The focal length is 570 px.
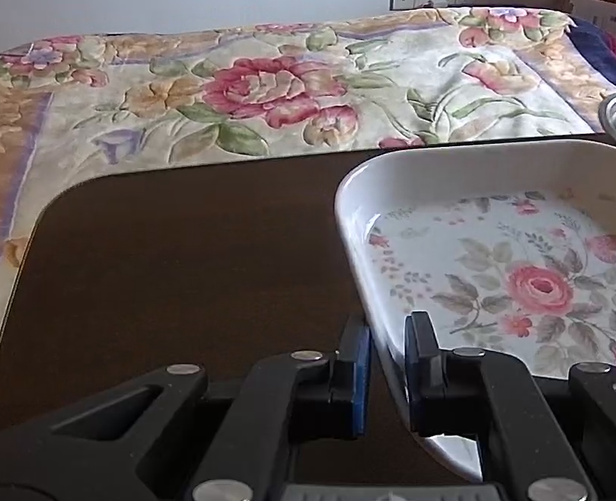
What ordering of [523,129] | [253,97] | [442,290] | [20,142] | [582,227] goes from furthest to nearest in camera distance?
[253,97] → [523,129] → [20,142] → [582,227] → [442,290]

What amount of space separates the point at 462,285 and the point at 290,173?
0.637 feet

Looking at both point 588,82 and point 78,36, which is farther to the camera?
point 78,36

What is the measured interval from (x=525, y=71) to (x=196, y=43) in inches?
27.79

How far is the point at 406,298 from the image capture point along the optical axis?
18.4 centimetres

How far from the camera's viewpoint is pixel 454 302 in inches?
7.15

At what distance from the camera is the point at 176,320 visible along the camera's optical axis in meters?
0.27

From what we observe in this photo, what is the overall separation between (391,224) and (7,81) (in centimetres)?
103.8

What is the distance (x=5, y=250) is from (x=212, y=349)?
0.52 meters

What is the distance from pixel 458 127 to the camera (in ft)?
2.97

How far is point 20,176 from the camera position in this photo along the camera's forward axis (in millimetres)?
754

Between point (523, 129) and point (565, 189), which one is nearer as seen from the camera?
point (565, 189)

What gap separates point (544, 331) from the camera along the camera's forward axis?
17.1 centimetres

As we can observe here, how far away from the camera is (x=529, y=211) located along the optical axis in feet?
0.70

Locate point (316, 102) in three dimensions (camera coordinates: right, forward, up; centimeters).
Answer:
(1.1, 96.9, 25.6)

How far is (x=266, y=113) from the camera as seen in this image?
94.1 cm

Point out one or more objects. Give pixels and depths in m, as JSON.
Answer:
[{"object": "plate", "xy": [541, 271], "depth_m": 0.190}, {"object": "floral quilt", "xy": [267, 96], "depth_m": 0.986}, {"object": "dark table", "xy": [176, 248], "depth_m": 0.310}]

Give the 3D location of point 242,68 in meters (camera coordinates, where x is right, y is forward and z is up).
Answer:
(-0.135, 1.072, 0.350)
